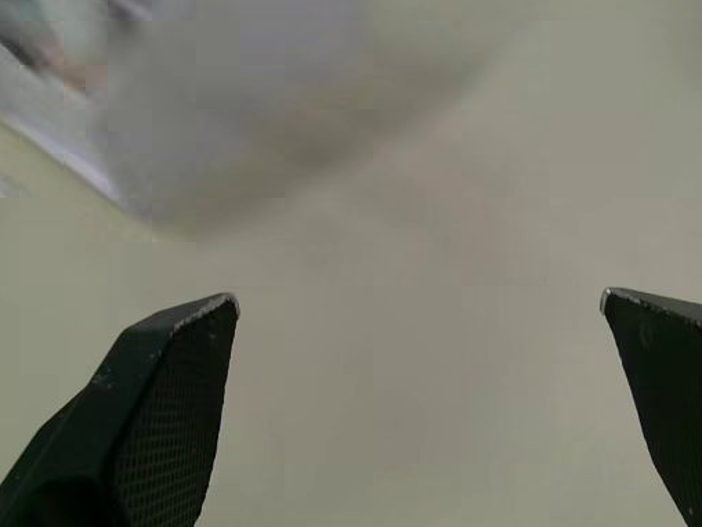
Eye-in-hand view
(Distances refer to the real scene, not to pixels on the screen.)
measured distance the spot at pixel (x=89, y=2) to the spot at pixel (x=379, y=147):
6.2 inches
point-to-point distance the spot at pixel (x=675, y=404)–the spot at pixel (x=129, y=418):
2.9 inches
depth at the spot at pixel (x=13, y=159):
12.1 inches
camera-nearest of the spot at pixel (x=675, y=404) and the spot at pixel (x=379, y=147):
the spot at pixel (x=675, y=404)
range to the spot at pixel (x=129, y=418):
2.4 inches
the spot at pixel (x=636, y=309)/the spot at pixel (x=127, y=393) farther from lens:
the spot at pixel (x=636, y=309)
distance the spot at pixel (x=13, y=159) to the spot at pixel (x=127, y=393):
11.9 inches
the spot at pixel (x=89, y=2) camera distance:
9.0 inches
